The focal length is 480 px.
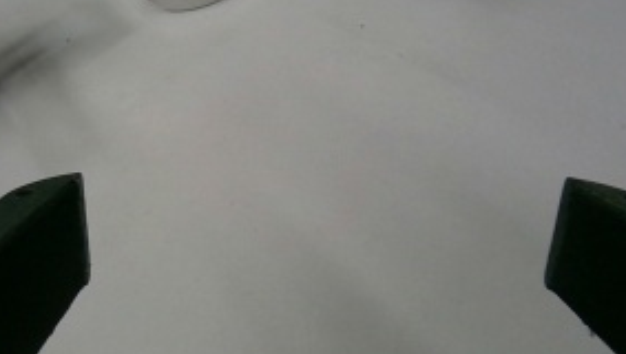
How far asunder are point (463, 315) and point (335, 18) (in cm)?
19.7

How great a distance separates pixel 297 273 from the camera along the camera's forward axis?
21.4cm

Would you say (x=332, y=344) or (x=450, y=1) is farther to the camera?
(x=450, y=1)

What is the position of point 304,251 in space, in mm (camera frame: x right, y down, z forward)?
(-5, 33, 220)

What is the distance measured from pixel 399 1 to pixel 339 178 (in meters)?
0.135

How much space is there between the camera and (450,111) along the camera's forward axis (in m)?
0.246

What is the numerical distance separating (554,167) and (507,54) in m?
0.073

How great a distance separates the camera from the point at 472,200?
21.6 cm

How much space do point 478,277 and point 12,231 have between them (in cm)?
17.3

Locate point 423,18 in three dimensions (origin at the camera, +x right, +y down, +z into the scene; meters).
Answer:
(0.065, -0.094, 0.288)

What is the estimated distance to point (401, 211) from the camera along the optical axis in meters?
0.220

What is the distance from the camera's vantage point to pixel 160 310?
217 millimetres

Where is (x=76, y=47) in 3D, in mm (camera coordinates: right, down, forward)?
(-186, -101, 356)

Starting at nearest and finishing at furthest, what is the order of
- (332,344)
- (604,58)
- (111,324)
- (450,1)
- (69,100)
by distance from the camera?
1. (332,344)
2. (111,324)
3. (604,58)
4. (450,1)
5. (69,100)

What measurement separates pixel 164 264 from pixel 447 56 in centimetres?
18.5

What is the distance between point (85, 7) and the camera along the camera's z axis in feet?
1.274

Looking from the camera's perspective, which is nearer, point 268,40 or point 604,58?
point 604,58

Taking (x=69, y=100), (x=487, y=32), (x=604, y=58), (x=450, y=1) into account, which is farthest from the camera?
(x=69, y=100)

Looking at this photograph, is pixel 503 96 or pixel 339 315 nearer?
pixel 339 315

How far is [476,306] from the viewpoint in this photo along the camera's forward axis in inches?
7.54

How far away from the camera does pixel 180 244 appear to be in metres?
0.235

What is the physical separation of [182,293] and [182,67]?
0.160 meters

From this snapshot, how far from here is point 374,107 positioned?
0.257 m
